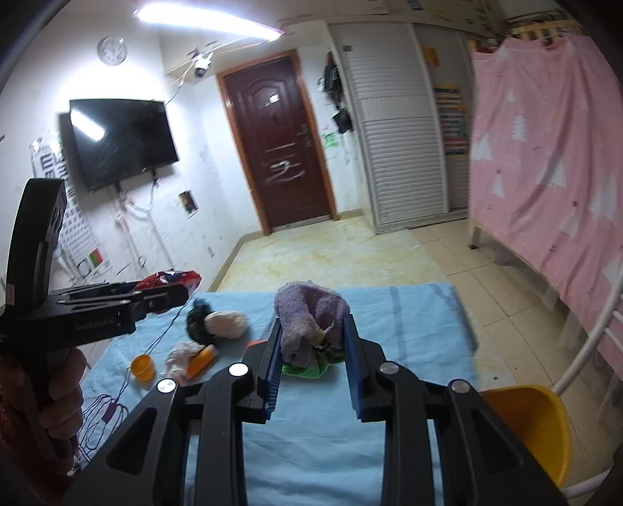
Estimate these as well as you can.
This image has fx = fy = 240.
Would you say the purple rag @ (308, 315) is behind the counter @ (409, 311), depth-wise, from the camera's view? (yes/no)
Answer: no
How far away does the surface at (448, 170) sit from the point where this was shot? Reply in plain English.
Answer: Looking through the camera, the surface at (448, 170) is about 1.86 m away.
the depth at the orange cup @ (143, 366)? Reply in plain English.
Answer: The range from the camera to the orange cup @ (143, 366) is 0.27 m.
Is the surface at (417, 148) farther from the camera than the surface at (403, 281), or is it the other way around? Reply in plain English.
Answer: Between the surface at (403, 281) and the surface at (417, 148), the one that lies farther from the camera is the surface at (417, 148).
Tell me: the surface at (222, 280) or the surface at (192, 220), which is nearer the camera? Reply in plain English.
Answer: Of the surface at (222, 280) and the surface at (192, 220), the shallower in depth is the surface at (192, 220).
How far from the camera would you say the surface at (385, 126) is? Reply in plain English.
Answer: The surface at (385, 126) appears at a camera distance of 1.67 m.
